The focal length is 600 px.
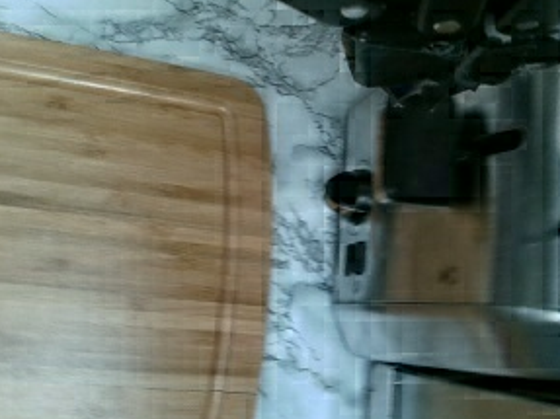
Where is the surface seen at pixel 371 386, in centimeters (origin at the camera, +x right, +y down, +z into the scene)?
(4.7, 9.0, 30.5)

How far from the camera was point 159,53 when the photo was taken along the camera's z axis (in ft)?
1.129

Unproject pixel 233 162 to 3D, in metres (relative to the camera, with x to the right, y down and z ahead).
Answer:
(-0.025, -0.025, 0.326)

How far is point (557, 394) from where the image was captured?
0.661ft

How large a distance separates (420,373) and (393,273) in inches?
2.00

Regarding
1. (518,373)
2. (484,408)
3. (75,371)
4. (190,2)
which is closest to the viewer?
(518,373)

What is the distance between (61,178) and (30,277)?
0.164ft

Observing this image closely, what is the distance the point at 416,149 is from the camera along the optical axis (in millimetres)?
204

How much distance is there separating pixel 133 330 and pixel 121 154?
89 mm

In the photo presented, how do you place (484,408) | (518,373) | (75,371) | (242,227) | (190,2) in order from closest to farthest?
1. (518,373)
2. (484,408)
3. (75,371)
4. (242,227)
5. (190,2)

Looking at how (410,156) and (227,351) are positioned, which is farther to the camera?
(227,351)

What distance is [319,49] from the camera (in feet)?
1.204

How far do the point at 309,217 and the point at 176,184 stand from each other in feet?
0.263

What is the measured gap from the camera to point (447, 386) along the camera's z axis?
0.249 meters

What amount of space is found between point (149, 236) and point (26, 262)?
5.8 cm

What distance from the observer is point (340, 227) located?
319 mm

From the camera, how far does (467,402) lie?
23.8cm

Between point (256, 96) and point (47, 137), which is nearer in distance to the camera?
point (47, 137)

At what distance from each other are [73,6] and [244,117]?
112 mm

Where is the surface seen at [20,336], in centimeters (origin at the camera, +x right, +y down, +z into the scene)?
(-12.1, 5.9, 29.0)

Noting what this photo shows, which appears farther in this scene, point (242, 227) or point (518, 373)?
point (242, 227)

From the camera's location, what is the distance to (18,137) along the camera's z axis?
0.302 meters

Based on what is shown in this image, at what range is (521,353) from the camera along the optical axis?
0.189 meters
